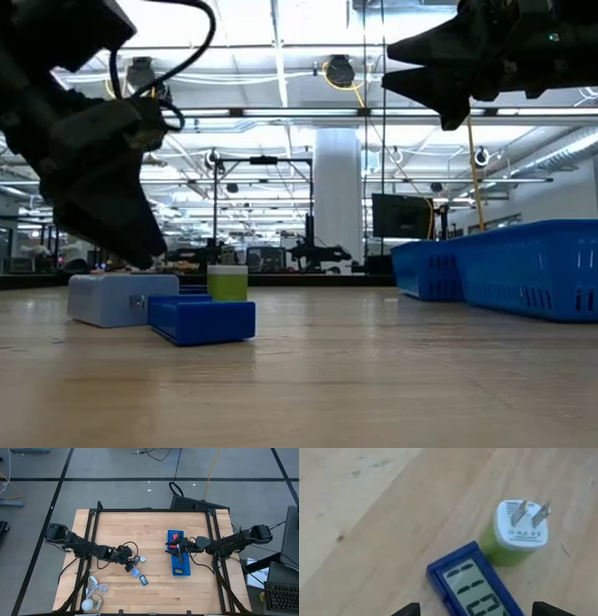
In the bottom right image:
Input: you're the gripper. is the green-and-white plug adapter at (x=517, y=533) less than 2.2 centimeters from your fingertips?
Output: No.
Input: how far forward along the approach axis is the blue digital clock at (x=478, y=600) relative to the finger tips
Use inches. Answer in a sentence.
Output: Looking down the gripper's axis, the fingertips are behind the blue digital clock at (x=478, y=600) by 1.0 inches.
